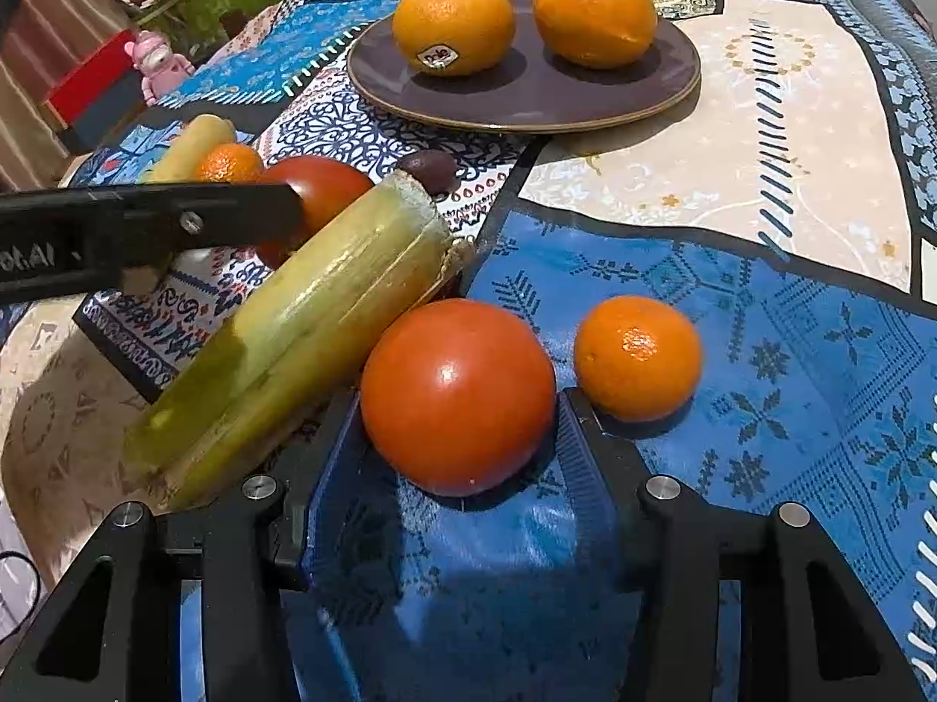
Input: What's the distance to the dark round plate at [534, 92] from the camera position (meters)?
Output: Its depth is about 0.213 meters.
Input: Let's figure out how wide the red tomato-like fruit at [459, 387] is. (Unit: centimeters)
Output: Approximately 4.4 centimeters.
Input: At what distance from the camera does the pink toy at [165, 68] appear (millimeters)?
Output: The depth is 780 millimeters.
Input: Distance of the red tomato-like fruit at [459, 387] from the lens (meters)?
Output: Approximately 0.092 meters.
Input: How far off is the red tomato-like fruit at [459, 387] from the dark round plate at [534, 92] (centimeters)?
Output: I'd say 17.3 centimeters.
